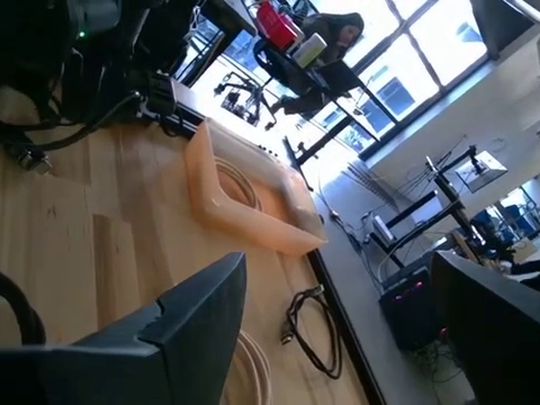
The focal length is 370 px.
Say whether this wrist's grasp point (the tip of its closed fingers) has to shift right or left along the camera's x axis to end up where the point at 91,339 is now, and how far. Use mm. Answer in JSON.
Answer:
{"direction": "left", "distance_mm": 52}

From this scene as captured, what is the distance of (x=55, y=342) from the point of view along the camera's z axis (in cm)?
31.3

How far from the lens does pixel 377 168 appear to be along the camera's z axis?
5152mm

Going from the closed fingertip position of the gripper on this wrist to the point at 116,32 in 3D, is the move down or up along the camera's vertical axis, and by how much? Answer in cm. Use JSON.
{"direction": "up", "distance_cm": 17.6}

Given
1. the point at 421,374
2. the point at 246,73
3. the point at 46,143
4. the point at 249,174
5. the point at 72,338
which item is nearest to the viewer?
the point at 72,338

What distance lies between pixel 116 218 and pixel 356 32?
8.550ft

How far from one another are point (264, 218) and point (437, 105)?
16.038 ft

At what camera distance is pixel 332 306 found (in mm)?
653

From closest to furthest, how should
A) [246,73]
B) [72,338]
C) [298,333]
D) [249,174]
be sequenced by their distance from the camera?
[72,338]
[298,333]
[249,174]
[246,73]

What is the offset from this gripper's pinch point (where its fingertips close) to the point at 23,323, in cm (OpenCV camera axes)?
(-20.6, 7.2, 18.6)

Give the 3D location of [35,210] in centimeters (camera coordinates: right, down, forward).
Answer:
(-22.2, 0.8, 37.4)

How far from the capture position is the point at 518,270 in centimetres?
293.5

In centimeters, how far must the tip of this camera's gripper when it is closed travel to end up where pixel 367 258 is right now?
352.1

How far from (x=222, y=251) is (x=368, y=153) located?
16.690ft

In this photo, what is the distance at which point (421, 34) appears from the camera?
162.59 inches

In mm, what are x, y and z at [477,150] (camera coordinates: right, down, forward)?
(2004, -506, 3301)

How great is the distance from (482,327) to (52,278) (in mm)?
360

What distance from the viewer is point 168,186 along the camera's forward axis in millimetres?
541

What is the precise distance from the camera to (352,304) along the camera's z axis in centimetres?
270.1

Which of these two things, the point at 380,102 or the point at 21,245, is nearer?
the point at 21,245

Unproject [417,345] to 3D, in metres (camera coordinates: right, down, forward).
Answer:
(1.170, 1.134, 2.754)

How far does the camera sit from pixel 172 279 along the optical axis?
1.443 feet

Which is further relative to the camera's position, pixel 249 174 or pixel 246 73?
pixel 246 73

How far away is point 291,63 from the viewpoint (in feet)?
8.073

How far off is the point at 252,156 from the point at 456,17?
14.629ft

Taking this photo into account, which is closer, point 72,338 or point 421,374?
point 72,338

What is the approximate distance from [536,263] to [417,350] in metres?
1.216
